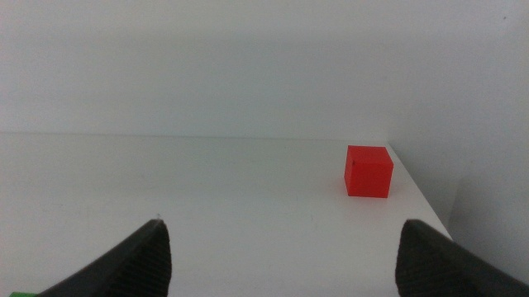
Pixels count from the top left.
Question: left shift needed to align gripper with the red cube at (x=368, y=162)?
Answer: no

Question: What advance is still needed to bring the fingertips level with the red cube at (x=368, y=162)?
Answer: 33.9 cm

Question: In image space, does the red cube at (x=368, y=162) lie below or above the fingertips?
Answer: above

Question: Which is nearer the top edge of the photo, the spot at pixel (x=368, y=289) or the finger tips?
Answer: the finger tips

